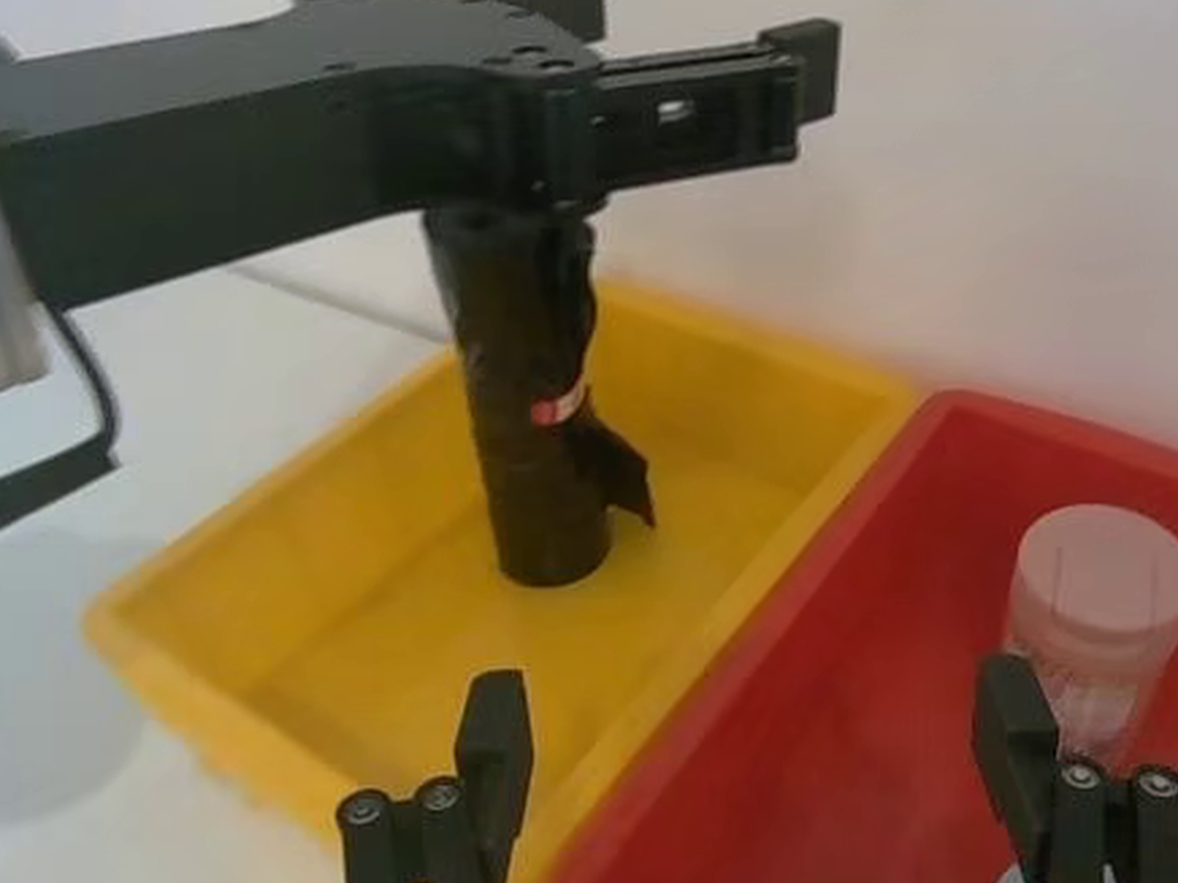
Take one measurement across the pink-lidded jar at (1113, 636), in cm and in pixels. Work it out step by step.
True size ≈ 4.6 cm
Edge pixels: (1012, 600), (1170, 657)
Apparent size = √((1170 − 1012)² + (657 − 600)²) = 168 px
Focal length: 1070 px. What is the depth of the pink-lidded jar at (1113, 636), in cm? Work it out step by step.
Distance from the camera = focal length × true size / apparent size = 1070 × 4.6 / 168 = 29.3 cm
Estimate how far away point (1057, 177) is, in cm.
36.2
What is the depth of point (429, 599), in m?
0.43
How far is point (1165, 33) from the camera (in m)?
0.32
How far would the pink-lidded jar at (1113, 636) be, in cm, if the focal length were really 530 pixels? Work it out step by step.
Distance from the camera = focal length × true size / apparent size = 530 × 4.6 / 168 = 14.5 cm
